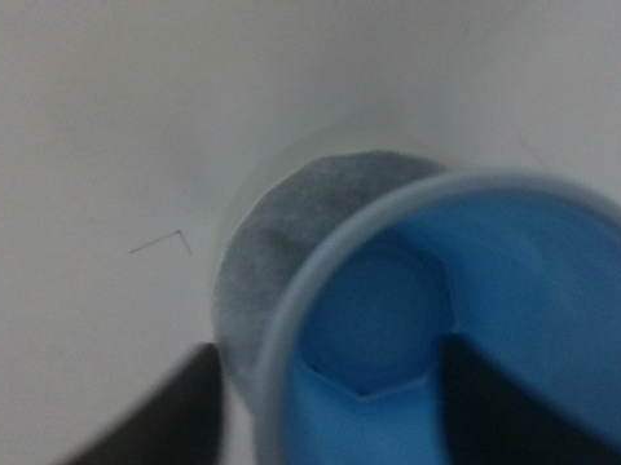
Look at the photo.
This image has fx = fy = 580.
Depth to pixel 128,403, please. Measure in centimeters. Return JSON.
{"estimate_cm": 16.6}
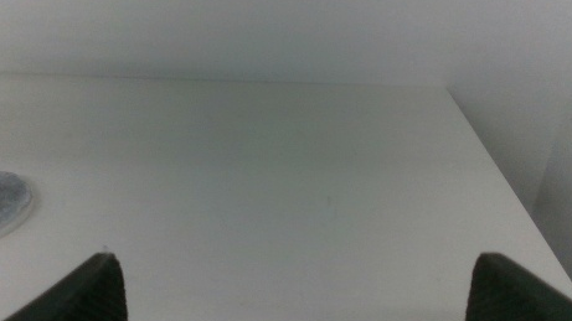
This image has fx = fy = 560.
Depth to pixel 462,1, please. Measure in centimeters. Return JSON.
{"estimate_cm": 60.8}
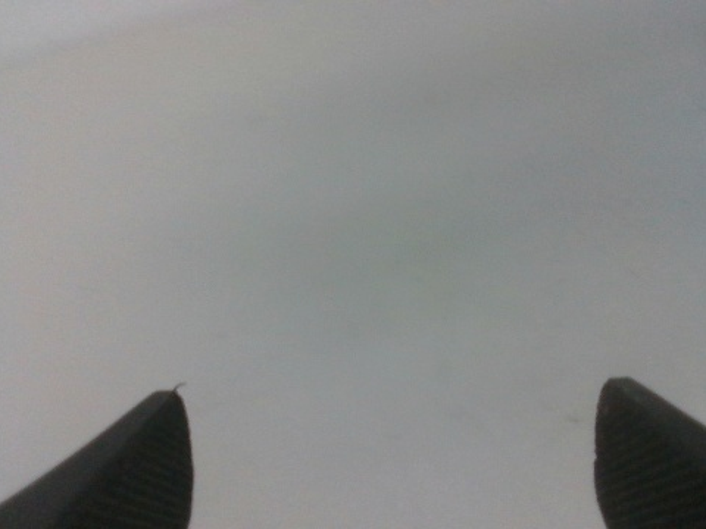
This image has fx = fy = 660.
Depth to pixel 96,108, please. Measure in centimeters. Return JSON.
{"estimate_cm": 47.6}
